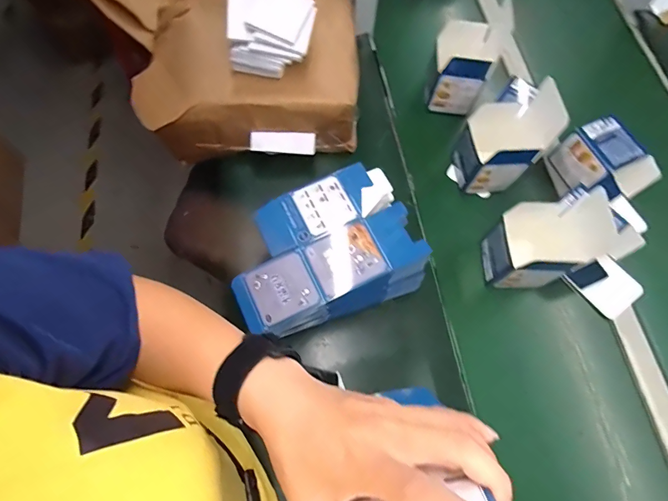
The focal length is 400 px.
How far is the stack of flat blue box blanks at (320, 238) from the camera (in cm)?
55.8
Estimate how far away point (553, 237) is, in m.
0.520
